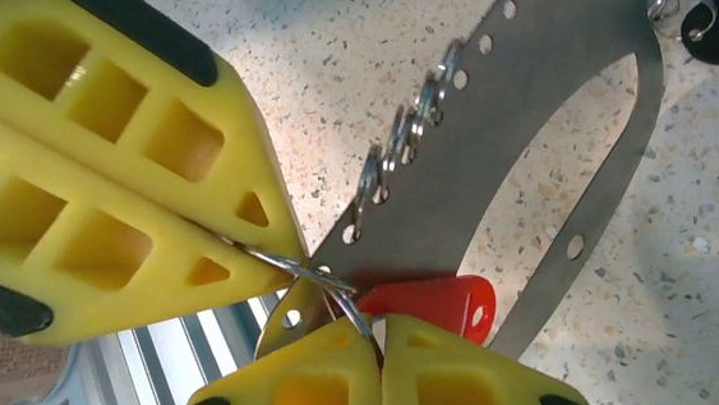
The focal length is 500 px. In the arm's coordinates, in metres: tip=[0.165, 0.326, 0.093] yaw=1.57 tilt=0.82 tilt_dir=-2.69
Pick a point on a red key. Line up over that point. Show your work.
Red key: at (457, 304)
Spot straight below the gripper: (489, 319)
Gap right in the picture ~ 0.005 m (measured in the arm's xy plane; from this camera angle, the point appears left of the landing spot)
Gap up in the picture ~ 0.006 m
Picture right, in the arm's axes = (cos(yaw), sin(yaw)) = (cos(1.57), sin(1.57)) = (0.001, 1.000)
Picture up, in the arm's axes = (-sin(yaw), cos(yaw)) = (-1.000, 0.001)
Move = gap right * picture right + gap up * picture up = 0.005 * (0.001, 1.000) + 0.006 * (-1.000, 0.001) = (-0.006, 0.005) m
New position = tip + move = (0.165, 0.326) + (-0.006, 0.005) = (0.159, 0.331) m
Length of the move = sqrt((-0.006)**2 + 0.005**2) = 0.008 m
Lined up to begin with (within 0.02 m)? 0.008 < 0.02, so yes
